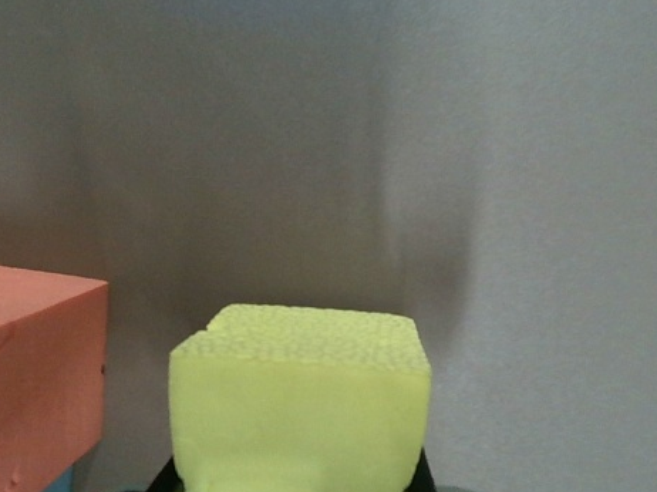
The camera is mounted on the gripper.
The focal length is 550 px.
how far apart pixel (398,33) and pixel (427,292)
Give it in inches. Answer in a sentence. Pixel (398,33) and pixel (427,292) sit about 3.2 in from each other.
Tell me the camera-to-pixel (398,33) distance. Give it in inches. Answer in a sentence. Pixel (398,33) has a depth from the camera of 6.8 in.
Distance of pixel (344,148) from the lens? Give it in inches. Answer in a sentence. The camera sees pixel (344,148) at a depth of 7.0 in.
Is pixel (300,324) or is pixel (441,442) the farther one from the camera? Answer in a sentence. Between pixel (300,324) and pixel (441,442), the more distant from the lens is pixel (441,442).
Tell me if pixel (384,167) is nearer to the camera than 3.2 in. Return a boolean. False
